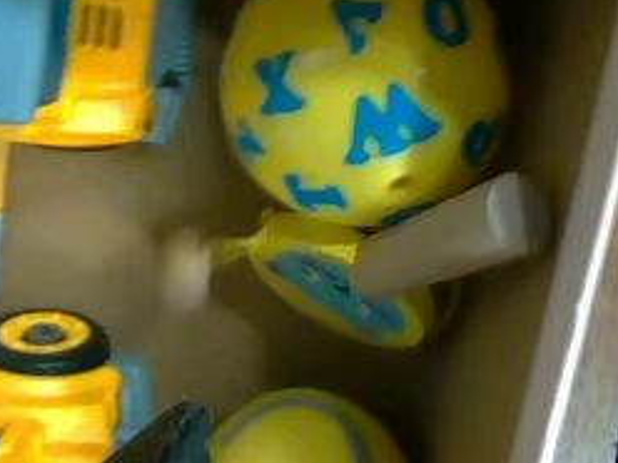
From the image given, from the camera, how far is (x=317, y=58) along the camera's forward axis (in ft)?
0.524

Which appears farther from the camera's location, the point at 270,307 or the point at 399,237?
the point at 270,307

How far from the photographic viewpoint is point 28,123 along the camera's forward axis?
0.528ft

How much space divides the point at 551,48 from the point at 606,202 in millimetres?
50

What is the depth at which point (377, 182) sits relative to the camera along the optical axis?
0.544ft

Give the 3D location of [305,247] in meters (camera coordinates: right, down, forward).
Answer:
(0.000, 0.003, 0.189)

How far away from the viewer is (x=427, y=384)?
238 mm

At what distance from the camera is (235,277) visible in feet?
0.772

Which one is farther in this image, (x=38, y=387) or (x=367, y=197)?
(x=38, y=387)

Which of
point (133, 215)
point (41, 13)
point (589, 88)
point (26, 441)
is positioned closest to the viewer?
point (589, 88)

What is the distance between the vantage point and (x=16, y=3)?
0.492ft

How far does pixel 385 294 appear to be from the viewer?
7.22 inches

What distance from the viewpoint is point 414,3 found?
15.8 cm

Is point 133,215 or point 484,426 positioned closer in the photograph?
point 484,426

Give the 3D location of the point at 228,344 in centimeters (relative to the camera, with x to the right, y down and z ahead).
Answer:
(-2.2, 3.2, 24.2)

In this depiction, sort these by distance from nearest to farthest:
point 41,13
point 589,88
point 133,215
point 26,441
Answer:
point 589,88 → point 41,13 → point 26,441 → point 133,215

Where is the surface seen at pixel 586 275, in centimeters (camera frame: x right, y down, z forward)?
(4.4, 0.7, 12.6)

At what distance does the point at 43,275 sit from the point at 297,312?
71 mm

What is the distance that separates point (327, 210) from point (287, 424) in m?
0.064

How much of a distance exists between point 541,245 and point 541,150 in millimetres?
22

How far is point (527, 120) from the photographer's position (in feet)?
0.563
